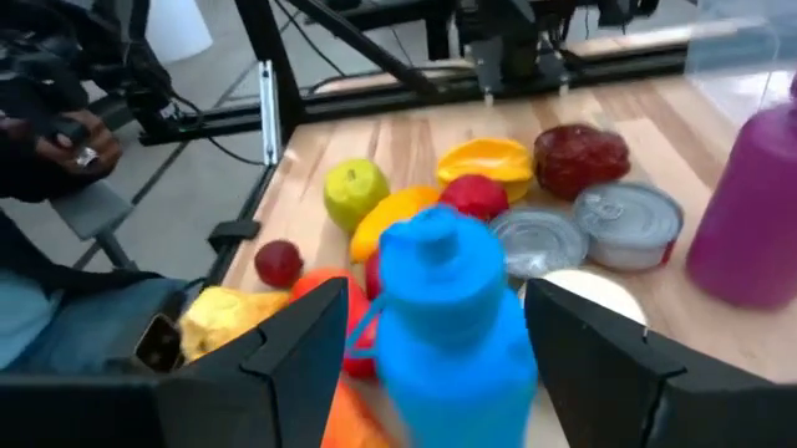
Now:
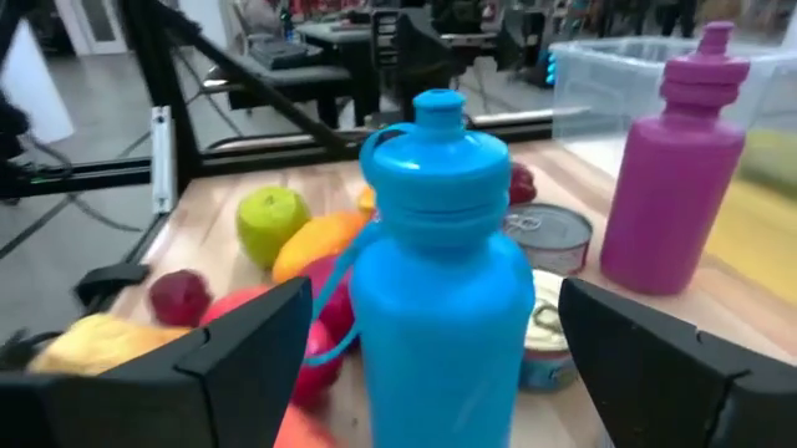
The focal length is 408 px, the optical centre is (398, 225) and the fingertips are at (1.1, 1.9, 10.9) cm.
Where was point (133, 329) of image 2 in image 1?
[240, 301]
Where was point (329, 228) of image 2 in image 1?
[404, 207]
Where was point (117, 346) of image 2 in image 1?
[228, 317]
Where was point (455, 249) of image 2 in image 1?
[459, 343]
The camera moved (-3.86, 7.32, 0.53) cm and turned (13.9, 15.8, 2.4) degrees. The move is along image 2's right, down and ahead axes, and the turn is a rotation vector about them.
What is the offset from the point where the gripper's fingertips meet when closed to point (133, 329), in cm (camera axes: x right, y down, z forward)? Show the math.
Match in image 1: (240, 301)
Lens distortion: small
Corrected for the turn = (240, 301) rotated by (-13.9, -15.8, -2.4) degrees = (74, 447)
Disparity in y = 447 − 329 = 118 px
Pixels from centre = 447 − 225 = 222 px
Depth = (focal length × move down − pixels from centre × move ahead) / disparity = (408 × 7.32 − 222 × 0.53) / 118 = (2986.56 − 117.66) / 118 = 2868.9 / 118 = 24.3 cm
Right of the camera ≈ -16.0 cm
Down from the camera ≈ 6.3 cm
From the fingertips = (right, down, depth) − fingertips = (-16.0, 6.3, 24.3) − (1.1, 1.9, 10.9) = (-17.1, 4.4, 13.4) cm
Between the fingers? no
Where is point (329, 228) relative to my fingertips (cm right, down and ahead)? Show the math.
Match in image 1: (404, 207)
Lens distortion: small
Corrected for the turn = (404, 207) rotated by (-13.9, -15.8, -2.4) degrees = (289, 311)
Disparity in y = 311 − 228 = 83 px
Pixels from centre = 311 − 225 = 86 px
Depth = (focal length × move down − pixels from centre × move ahead) / disparity = (408 × 7.32 − 86 × 0.53) / 83 = (2986.56 − 45.58) / 83 = 2940.98 / 83 = 35.4 cm
Right of the camera = (x − centre x) × depth / focal length = (329 − 398) × 35.4 / 408 = -6.0 cm
Down from the camera = (y − centre y) × depth / focal length = (228 − 225) × 35.4 / 408 = 0.3 cm
From the fingertips = (right, down, depth) − fingertips = (-6.0, 0.3, 35.4) − (1.1, 1.9, 10.9) = (-7.1, -1.6, 24.5) cm
Between the fingers? no
